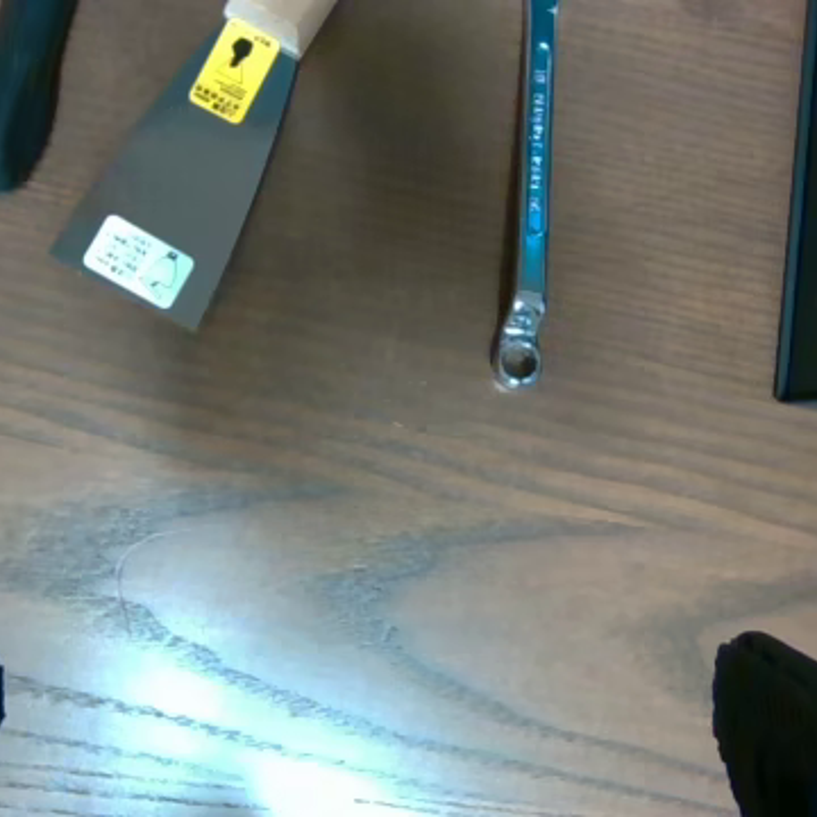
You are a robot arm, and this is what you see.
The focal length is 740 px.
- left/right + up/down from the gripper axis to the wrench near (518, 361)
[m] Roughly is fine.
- 0.05 m to the right; 0.02 m down
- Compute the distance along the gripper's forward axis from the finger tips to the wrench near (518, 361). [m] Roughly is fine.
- approx. 0.15 m
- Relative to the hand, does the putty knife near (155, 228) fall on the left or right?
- left
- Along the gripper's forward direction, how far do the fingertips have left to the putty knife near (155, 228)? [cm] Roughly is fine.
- approx. 16 cm
